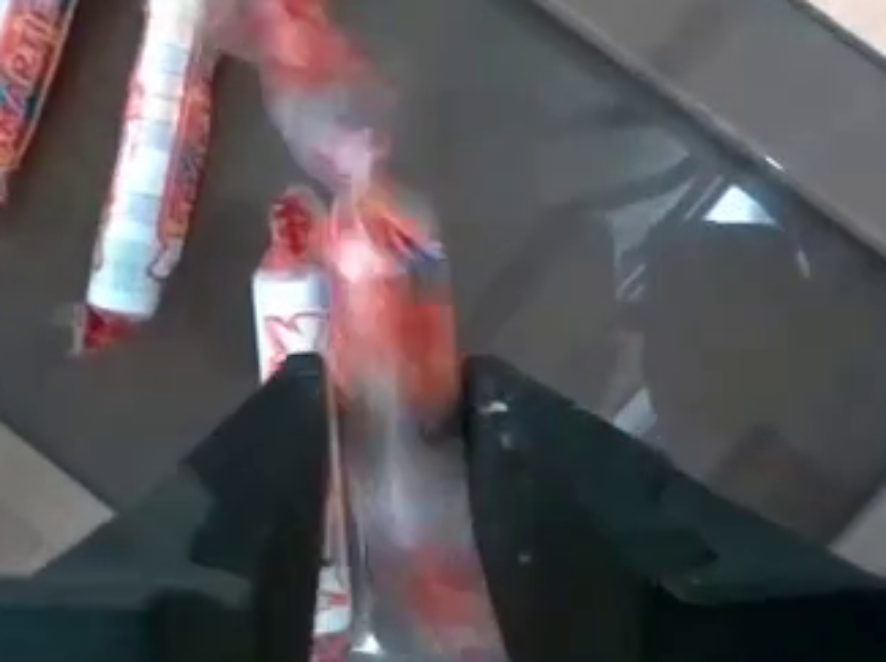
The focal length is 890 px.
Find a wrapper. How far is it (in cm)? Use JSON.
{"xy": [164, 132], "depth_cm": 14.6}
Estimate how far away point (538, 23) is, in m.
0.14
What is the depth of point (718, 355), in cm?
14.6
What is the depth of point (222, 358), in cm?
16.0
